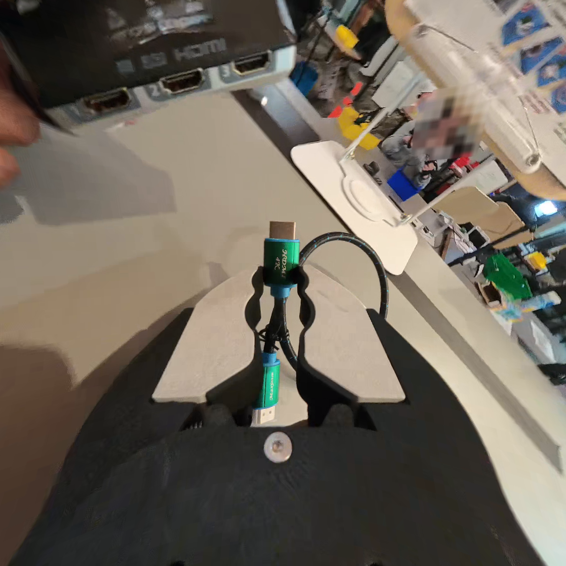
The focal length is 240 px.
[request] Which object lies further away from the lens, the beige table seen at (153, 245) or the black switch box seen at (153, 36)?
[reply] The beige table.
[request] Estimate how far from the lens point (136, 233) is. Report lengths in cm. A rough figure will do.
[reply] 16 centimetres.
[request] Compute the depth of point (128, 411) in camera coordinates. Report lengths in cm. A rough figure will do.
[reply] 6 centimetres.
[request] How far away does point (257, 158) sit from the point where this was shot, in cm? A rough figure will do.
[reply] 28 centimetres.
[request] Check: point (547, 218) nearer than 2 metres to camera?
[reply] No.
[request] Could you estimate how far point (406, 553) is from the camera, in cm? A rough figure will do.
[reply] 4 centimetres.
